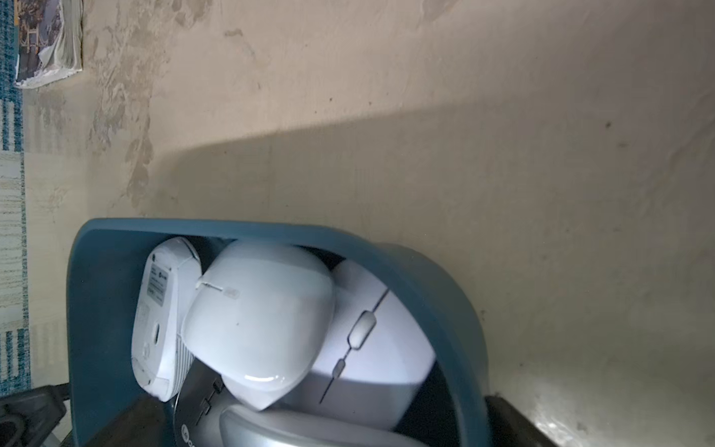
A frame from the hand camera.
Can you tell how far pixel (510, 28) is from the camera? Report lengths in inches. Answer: 5.3 in
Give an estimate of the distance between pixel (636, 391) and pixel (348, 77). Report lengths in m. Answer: 0.158 m
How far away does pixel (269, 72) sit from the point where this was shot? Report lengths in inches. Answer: 7.6 in
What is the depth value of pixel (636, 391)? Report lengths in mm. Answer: 121 mm
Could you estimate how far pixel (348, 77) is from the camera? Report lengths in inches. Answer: 6.6 in
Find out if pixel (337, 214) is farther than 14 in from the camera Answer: No
